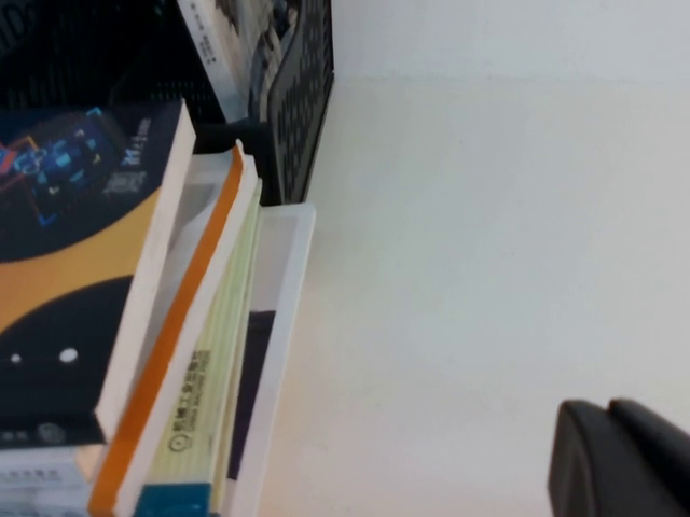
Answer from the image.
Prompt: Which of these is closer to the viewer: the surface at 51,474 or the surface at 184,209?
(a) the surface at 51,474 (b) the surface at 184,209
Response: (a)

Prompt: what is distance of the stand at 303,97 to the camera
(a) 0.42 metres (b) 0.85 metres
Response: (a)

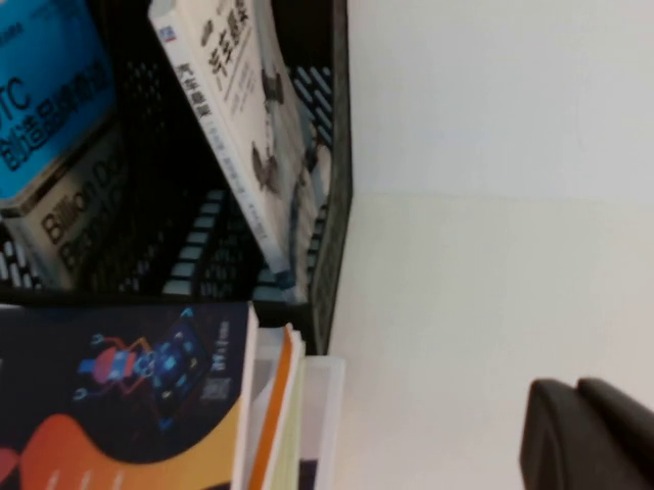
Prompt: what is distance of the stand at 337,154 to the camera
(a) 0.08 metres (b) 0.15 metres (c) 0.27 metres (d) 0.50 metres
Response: (d)

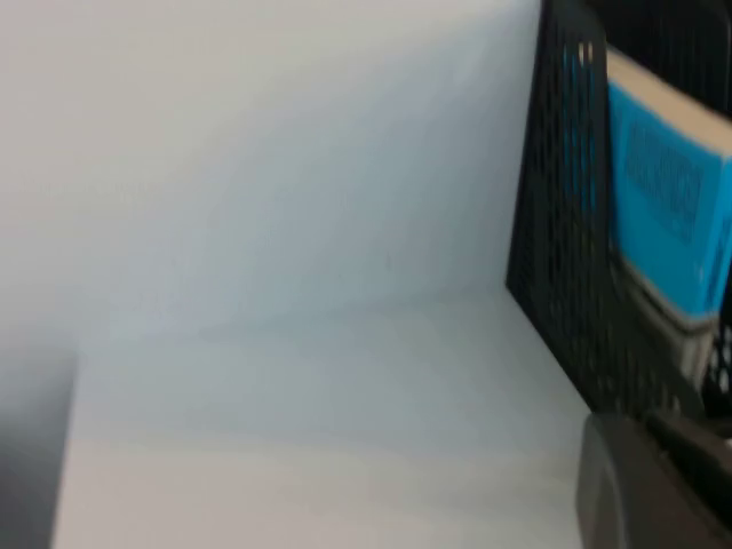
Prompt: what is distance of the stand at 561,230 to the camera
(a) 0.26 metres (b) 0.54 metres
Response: (b)

